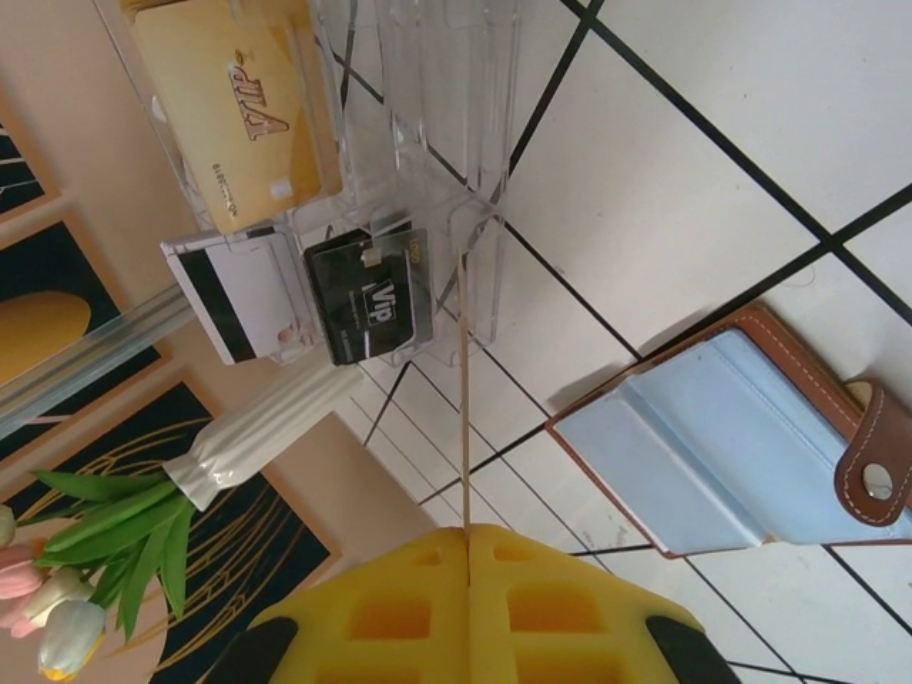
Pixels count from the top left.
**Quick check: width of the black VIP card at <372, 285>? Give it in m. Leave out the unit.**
0.056

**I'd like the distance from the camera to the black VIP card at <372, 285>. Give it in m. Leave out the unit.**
0.279

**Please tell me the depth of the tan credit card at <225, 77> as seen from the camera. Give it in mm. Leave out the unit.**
193

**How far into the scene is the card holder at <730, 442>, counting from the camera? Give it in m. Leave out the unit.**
0.227

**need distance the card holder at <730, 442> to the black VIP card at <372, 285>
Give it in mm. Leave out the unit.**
175

